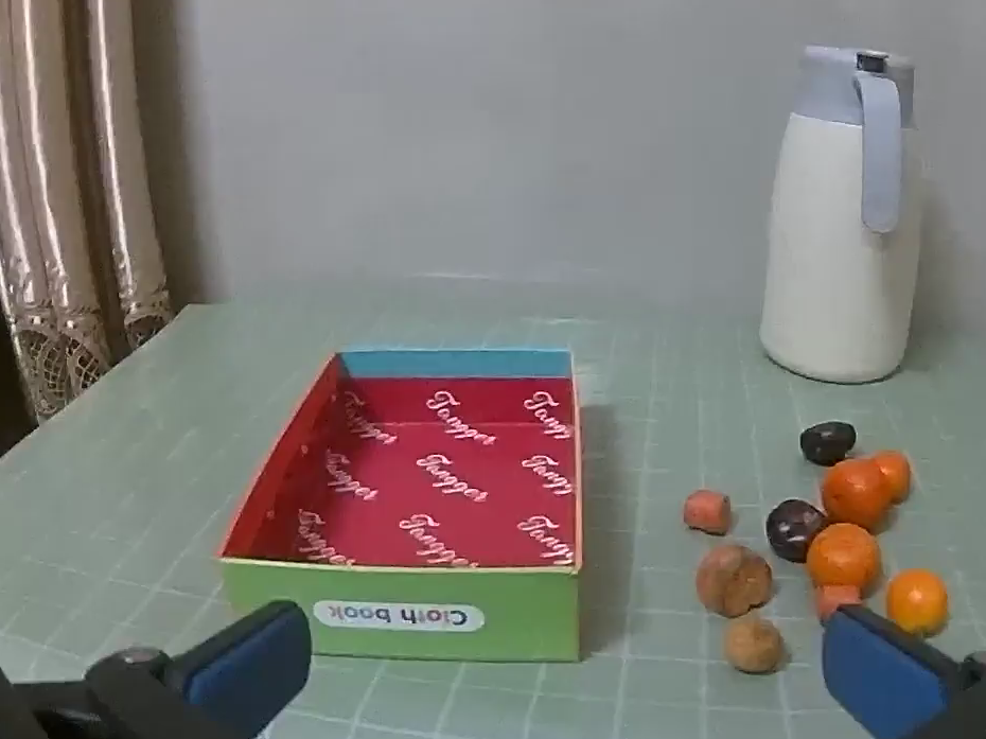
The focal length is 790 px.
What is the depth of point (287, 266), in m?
0.80
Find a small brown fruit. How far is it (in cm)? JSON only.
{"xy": [735, 581], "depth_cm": 37.4}
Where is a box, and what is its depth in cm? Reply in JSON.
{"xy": [417, 499], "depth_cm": 46.4}
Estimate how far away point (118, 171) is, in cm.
68.1
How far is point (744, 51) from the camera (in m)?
0.64
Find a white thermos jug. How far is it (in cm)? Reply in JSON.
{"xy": [846, 183], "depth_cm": 53.4}
